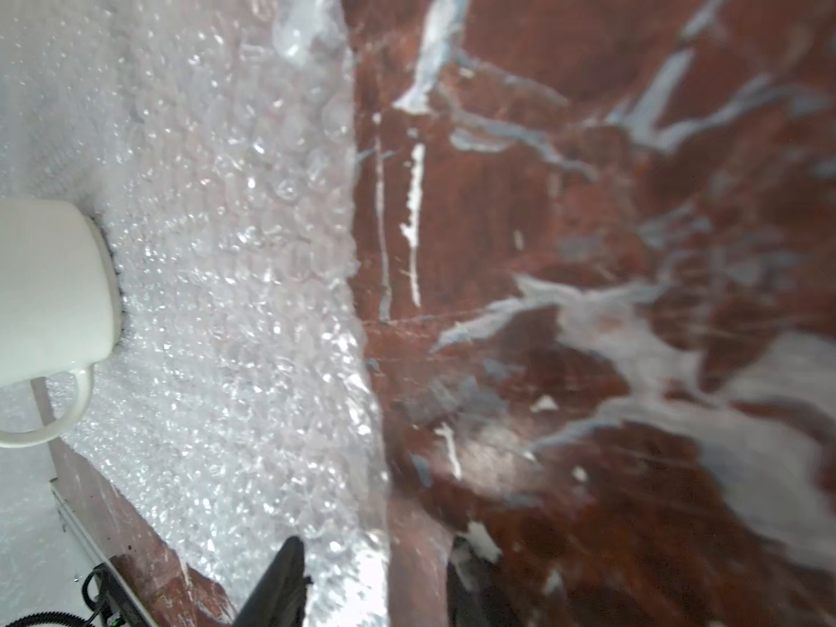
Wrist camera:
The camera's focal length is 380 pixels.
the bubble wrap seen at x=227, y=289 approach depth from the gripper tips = 60 millimeters.
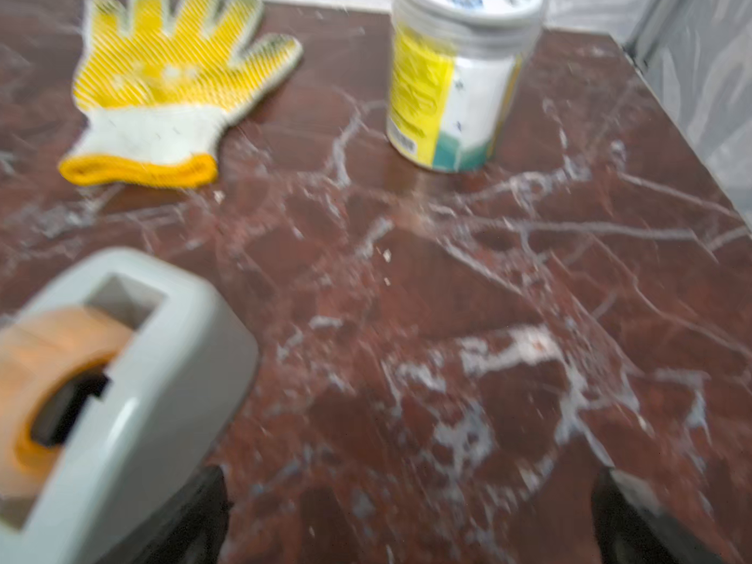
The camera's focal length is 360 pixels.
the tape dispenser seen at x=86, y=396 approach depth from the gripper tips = 12 millimeters.
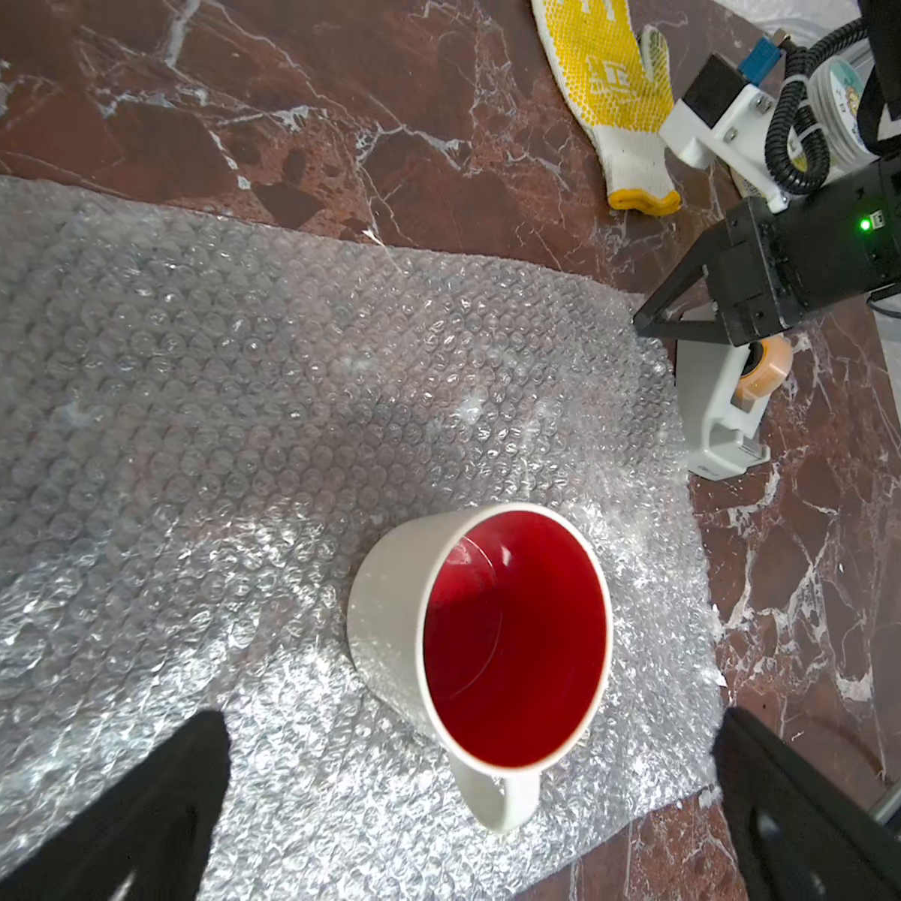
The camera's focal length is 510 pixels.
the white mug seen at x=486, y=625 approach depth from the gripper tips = 125 millimeters.
